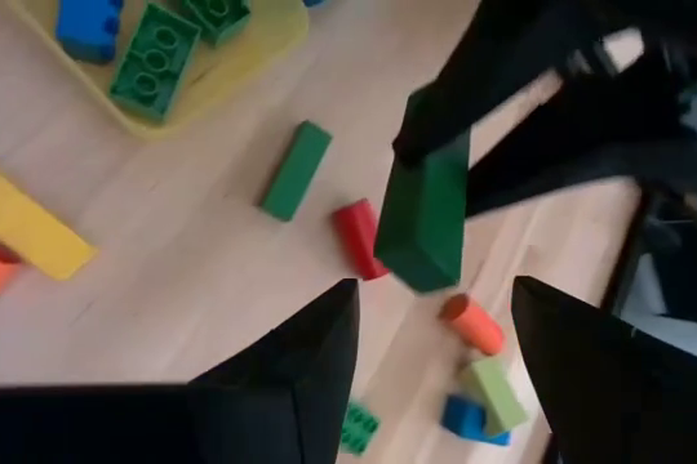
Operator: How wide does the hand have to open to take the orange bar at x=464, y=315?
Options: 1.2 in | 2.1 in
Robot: 1.2 in
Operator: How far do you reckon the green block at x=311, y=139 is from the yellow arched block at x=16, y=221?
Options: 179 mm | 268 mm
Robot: 179 mm
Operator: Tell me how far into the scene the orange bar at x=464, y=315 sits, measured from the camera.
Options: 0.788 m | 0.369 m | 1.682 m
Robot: 0.369 m
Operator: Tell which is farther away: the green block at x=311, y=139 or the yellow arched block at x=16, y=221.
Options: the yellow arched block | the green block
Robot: the green block
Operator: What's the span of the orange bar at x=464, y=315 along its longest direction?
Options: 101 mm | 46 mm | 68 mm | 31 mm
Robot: 68 mm
